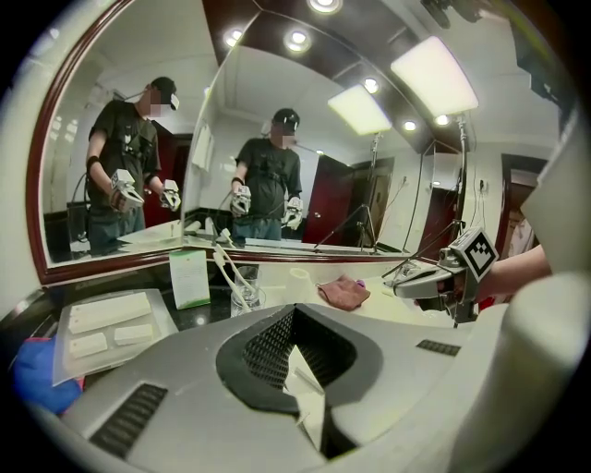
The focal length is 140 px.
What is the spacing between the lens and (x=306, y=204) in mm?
1962

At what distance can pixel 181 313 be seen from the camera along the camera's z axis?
0.866 feet

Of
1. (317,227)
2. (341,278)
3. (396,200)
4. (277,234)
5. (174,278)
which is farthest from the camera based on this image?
(317,227)

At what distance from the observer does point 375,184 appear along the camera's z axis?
1668 mm

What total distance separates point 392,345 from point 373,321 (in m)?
0.025

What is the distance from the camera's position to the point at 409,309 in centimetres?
43.9

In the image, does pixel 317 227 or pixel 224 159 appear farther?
pixel 317 227

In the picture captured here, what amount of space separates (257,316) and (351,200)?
2.381m

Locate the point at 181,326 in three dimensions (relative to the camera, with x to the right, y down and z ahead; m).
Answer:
(-0.249, 0.210, 0.231)

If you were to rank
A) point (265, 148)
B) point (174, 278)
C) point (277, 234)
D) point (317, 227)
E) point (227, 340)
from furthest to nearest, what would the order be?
point (317, 227) > point (277, 234) > point (265, 148) > point (174, 278) > point (227, 340)

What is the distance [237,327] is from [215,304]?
355mm

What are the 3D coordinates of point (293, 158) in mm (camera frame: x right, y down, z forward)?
(14, -601, 1026)

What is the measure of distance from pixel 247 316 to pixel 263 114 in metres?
2.111

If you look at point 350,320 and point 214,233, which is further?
point 214,233

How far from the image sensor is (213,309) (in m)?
0.315

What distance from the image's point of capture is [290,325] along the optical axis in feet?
0.305

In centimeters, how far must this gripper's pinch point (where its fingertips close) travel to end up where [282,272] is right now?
38.0

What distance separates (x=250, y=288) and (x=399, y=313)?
55.2cm

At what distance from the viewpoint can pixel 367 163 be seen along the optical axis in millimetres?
1890

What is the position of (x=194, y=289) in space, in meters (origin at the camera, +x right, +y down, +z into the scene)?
(-0.252, 0.145, 0.305)

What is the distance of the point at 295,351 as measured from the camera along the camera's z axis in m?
0.251

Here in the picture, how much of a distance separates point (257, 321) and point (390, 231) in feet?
5.831

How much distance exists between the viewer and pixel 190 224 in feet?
4.037

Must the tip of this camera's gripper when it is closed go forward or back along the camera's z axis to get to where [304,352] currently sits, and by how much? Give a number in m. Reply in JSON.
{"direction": "back", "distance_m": 0.023}

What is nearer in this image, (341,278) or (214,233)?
(341,278)

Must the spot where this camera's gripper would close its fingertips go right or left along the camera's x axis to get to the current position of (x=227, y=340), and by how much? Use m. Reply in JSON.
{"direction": "left", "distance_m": 0.038}

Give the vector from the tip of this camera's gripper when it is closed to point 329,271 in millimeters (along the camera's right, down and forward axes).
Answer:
(150, 103, 451)
